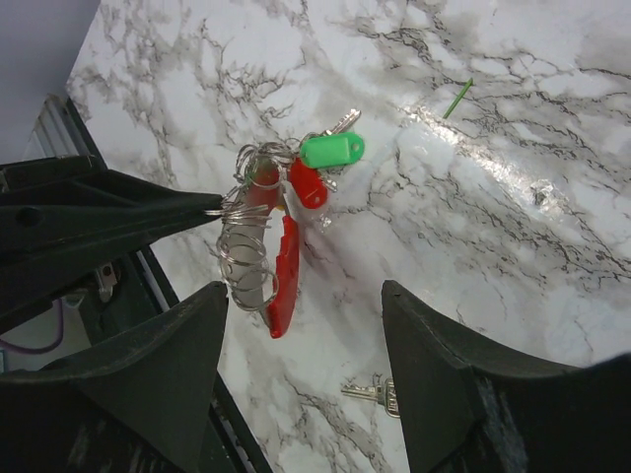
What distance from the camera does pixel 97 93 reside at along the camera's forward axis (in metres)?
0.53

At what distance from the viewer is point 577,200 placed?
20.2 centimetres

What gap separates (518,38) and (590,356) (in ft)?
0.59

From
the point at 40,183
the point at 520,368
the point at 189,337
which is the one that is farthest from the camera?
the point at 40,183

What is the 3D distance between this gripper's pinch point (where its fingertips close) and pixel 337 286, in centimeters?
13.5

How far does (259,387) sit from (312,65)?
0.27 m

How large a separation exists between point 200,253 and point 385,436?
229 millimetres

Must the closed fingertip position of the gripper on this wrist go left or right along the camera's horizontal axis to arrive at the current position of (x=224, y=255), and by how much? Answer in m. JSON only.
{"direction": "left", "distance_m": 0.038}

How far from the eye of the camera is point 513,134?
0.727ft

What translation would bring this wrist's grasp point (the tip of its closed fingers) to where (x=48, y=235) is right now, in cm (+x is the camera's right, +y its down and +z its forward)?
(-10.8, -2.1, 1.3)

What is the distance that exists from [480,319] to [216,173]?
26.3cm

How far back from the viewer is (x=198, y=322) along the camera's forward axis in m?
0.11

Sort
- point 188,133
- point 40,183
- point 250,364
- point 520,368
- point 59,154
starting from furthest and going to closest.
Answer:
point 59,154, point 188,133, point 250,364, point 40,183, point 520,368

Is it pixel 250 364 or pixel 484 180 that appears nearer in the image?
pixel 484 180

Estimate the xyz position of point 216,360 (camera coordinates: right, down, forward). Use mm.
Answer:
(-35, 42, 132)

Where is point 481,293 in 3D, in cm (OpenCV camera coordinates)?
(9.5, 3.2, 22.5)

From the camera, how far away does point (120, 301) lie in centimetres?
44.3

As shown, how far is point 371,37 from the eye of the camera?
0.28m

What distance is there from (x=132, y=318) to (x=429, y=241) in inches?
13.49

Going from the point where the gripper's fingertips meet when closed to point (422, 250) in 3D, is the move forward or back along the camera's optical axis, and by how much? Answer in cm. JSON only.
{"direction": "forward", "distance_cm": 9.8}

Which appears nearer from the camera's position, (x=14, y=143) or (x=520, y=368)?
(x=520, y=368)

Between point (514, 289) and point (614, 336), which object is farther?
point (514, 289)

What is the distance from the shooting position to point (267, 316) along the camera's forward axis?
21.0cm

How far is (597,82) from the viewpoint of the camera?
20.0 cm

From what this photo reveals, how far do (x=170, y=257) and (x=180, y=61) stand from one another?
213 mm

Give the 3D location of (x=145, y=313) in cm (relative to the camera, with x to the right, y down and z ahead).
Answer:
(-18.7, 8.2, 41.7)

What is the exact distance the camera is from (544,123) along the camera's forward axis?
213mm
